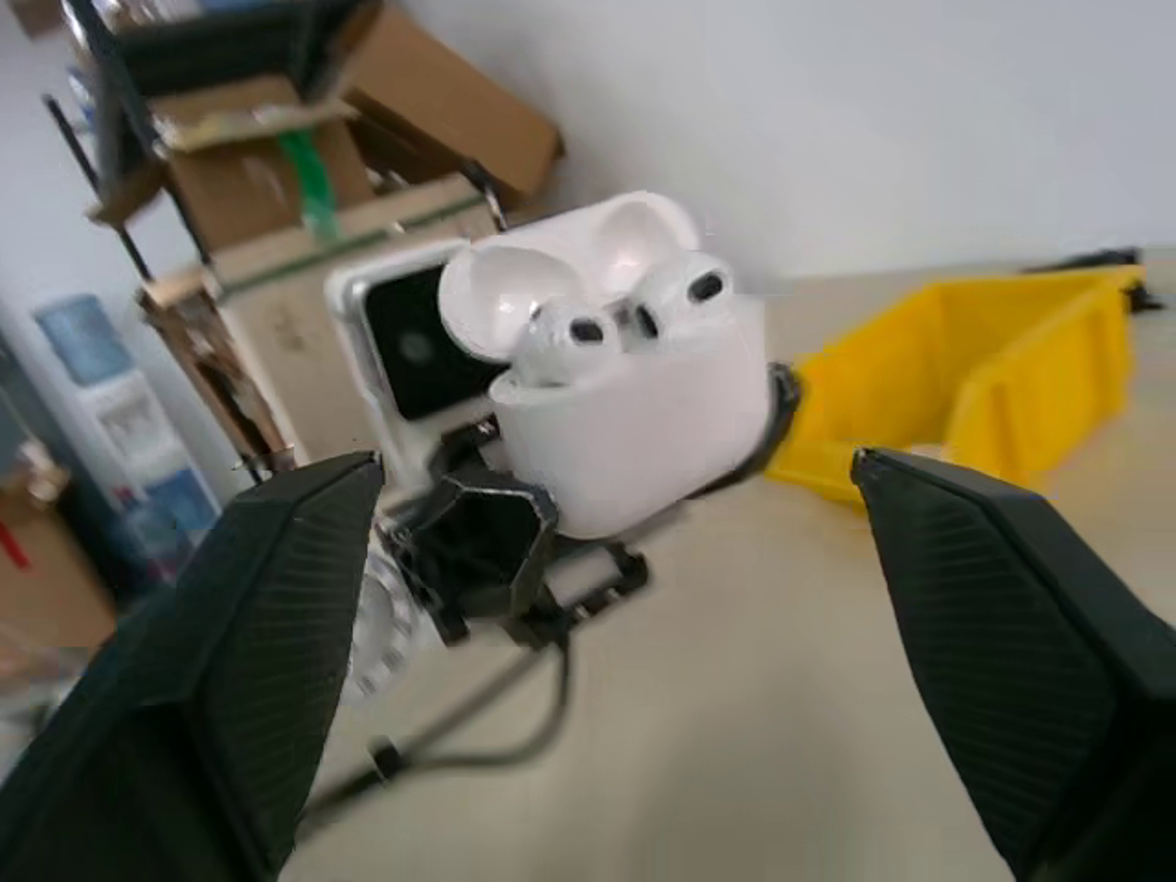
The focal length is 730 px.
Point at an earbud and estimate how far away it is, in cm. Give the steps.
Location: (684, 294)
Edges: (631, 316), (731, 275)
Size in pixels = √((731 - 631)² + (316 - 275)²) = 108 px
Actual size ≈ 2.2 cm
Depth = focal length × actual size / size in pixels = 730 × 2.2 / 108 = 14.9 cm
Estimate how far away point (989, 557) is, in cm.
7.1
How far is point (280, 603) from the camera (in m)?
0.07
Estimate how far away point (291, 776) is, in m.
0.07
